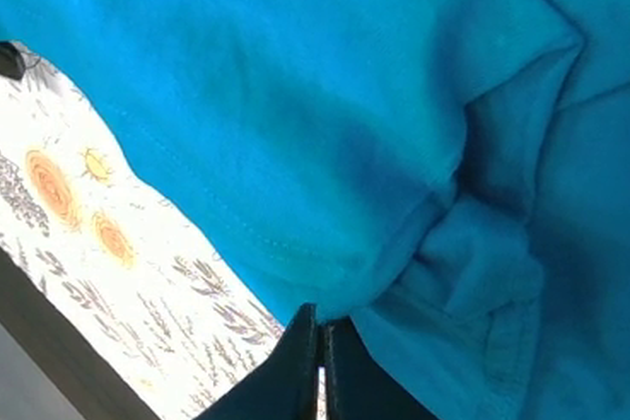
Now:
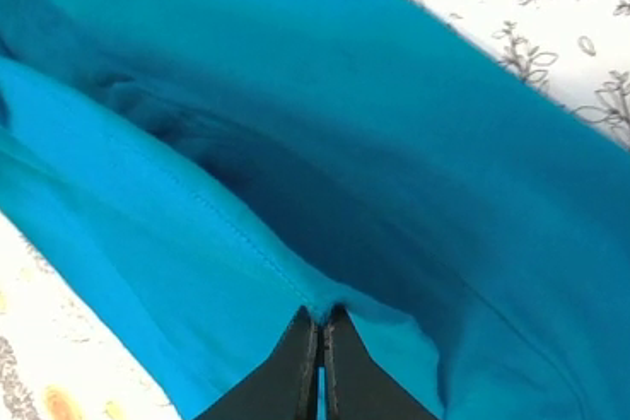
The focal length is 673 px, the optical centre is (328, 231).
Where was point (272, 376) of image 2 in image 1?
on the gripper
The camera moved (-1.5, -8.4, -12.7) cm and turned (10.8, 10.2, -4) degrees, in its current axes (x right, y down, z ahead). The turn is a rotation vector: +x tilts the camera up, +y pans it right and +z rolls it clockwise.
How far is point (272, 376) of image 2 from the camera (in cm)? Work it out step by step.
In image 1: it moves with the camera, so can't triangulate
Depth by eye ≈ 10.1 cm
